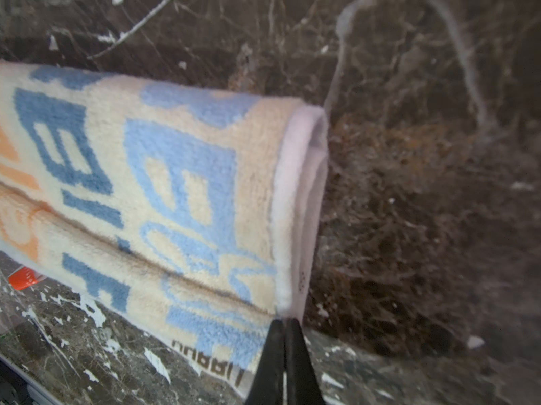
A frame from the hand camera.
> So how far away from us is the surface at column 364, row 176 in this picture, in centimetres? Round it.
Looks like 7 cm.
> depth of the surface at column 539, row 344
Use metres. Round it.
I'd estimate 0.06 m.
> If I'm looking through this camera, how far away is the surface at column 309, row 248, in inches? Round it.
It's about 3 in away.
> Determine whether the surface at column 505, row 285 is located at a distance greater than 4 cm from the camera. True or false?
True
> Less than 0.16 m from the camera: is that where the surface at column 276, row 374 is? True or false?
True
